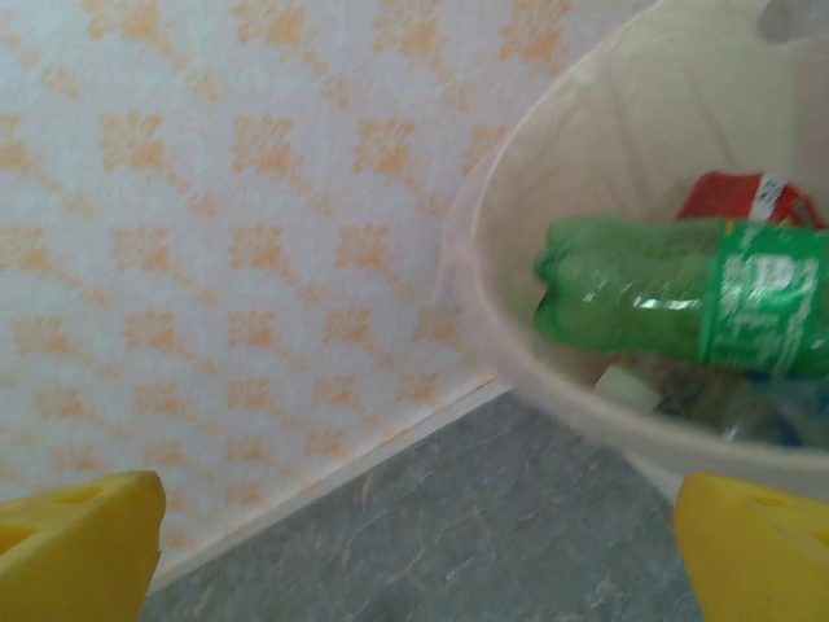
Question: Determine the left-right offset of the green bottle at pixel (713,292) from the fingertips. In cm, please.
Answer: Right: 11.0 cm

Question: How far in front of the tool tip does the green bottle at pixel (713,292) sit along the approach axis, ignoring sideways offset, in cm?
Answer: 10.4 cm

